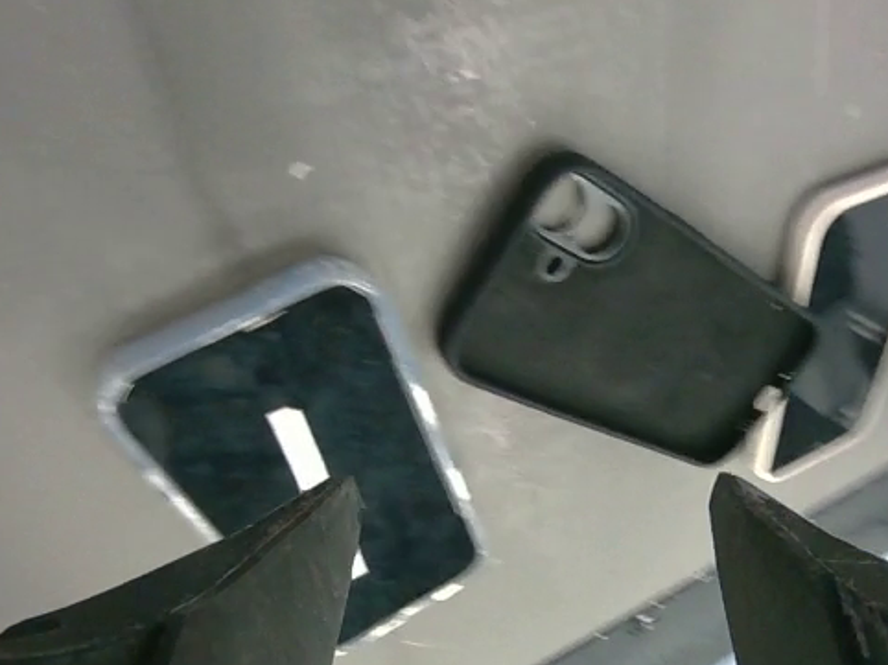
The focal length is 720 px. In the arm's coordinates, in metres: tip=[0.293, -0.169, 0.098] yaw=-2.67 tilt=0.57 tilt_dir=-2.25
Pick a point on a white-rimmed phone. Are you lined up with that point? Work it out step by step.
White-rimmed phone: pixel (863, 240)
Spot straight below the gripper: (400, 336)
Error right in the picture ≈ 0.193 m
Error up in the picture ≈ -0.016 m (measured in the arm's xy plane; from this camera angle, the point appears above the landing spot)
Picture right, in the arm's axes = (cos(yaw), sin(yaw)) = (cos(-2.67), sin(-2.67)) = (-0.891, -0.454)
Picture up, in the arm's axes = (-sin(yaw), cos(yaw)) = (0.454, -0.891)
Move = error right * picture right + error up * picture up = 0.193 * (-0.891, -0.454) + (-0.016) * (0.454, -0.891) = (-0.179, -0.073) m
Target = tip + move = (0.293, -0.169) + (-0.179, -0.073) = (0.114, -0.242) m
Length of the move = sqrt((-0.179)^2 + (-0.073)^2) = 0.193 m
Lined up (within 0.02 m)? 0.193 >= 0.02, so no
